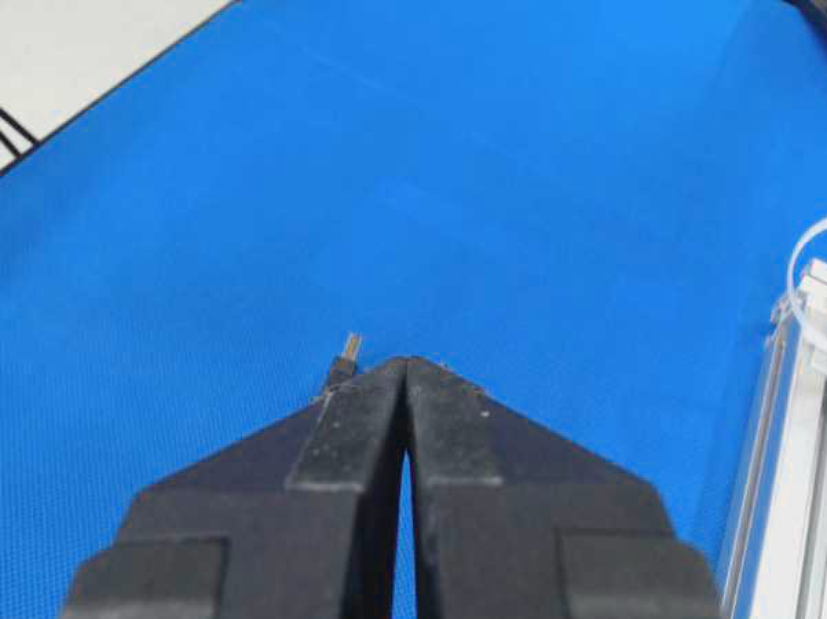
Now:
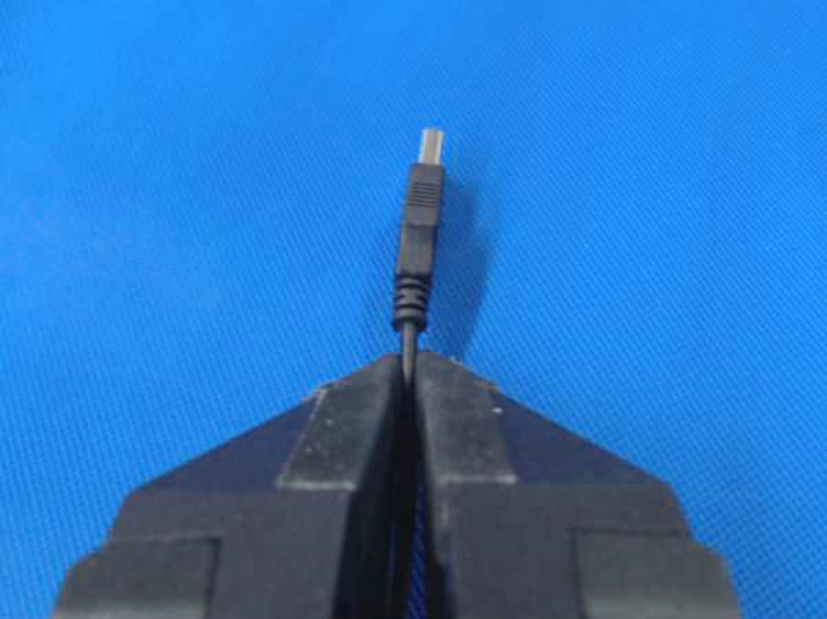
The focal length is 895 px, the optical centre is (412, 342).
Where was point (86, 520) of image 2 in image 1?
[76, 560]
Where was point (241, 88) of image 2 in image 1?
[253, 281]
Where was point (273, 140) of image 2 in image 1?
[267, 325]
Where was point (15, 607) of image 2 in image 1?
[14, 608]
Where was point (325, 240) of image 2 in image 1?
[287, 406]
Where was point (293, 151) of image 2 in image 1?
[279, 337]
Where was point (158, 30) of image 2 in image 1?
[204, 221]
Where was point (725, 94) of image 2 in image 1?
[580, 378]
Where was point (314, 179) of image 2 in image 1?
[289, 361]
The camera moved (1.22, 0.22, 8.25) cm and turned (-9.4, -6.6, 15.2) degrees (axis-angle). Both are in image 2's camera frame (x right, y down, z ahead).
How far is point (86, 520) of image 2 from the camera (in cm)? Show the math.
Match in image 1: (76, 560)
Lens distortion: small
With the camera's turn undone = (76, 560) rotated by (9.4, 6.6, -15.2) degrees = (242, 468)
Disparity in x = 242 - 86 = 156 px
Pixels from centre = 242 - 412 = -170 px
Depth = (focal length · move right - pixels from centre · move ahead) / disparity = (895 · 1.22 - (-170) · 8.25) / 156 = (1091.9 - (-1402.5)) / 156 = 2494.4 / 156 = 16.0 cm
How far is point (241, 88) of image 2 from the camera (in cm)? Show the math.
Match in image 1: (253, 281)
Lens distortion: small
With the camera's turn undone = (253, 281) rotated by (9.4, 6.6, -15.2) degrees = (325, 165)
Disparity in x = 325 - 241 = 84 px
Pixels from centre = 325 - 412 = -87 px
Depth = (focal length · move right - pixels from centre · move ahead) / disparity = (895 · 1.22 - (-87) · 8.25) / 84 = (1091.9 - (-717.75)) / 84 = 1809.65 / 84 = 21.5 cm
